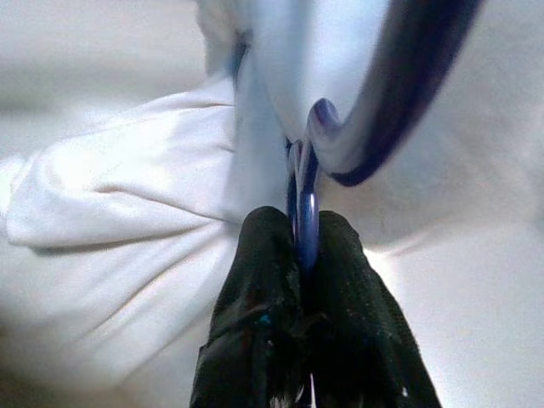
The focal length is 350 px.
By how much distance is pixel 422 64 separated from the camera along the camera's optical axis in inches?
2.52

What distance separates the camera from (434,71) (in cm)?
6.5

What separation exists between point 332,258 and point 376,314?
0.014 meters

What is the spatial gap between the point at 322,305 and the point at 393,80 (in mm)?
47

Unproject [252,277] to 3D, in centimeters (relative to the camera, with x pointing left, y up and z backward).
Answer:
(0.3, -1.4, -6.4)

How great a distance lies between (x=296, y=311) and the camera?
0.062 meters

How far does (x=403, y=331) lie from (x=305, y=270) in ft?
0.071

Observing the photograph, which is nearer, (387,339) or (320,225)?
(387,339)

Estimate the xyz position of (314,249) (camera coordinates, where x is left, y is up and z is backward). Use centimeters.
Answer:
(-1.0, -1.1, -7.4)

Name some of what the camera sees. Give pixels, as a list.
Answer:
- purple hanger (399,84)

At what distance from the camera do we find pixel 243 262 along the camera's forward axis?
0.068 m

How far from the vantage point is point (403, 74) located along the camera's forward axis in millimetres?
68

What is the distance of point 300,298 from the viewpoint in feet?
0.220

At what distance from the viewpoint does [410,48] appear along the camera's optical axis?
0.063m

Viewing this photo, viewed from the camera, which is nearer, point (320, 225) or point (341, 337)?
point (341, 337)

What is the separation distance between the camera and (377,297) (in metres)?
0.063
